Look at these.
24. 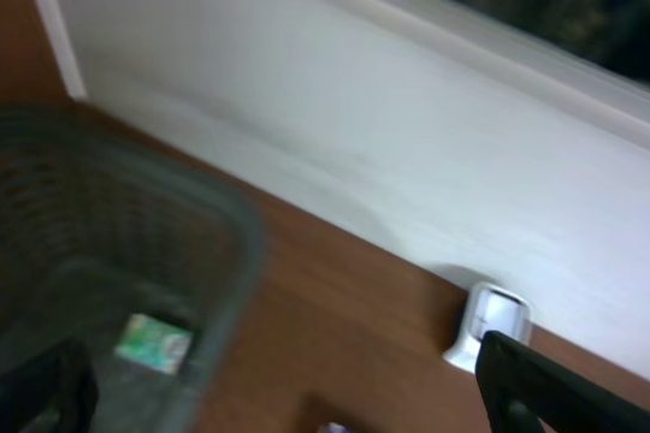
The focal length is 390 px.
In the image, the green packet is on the left.
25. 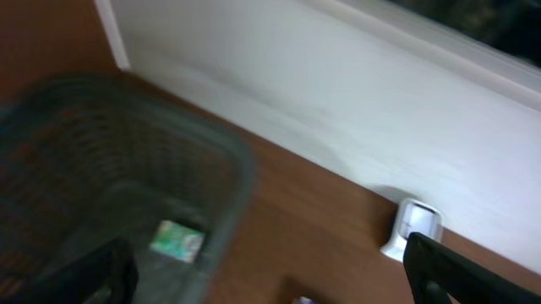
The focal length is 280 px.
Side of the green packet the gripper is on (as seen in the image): right
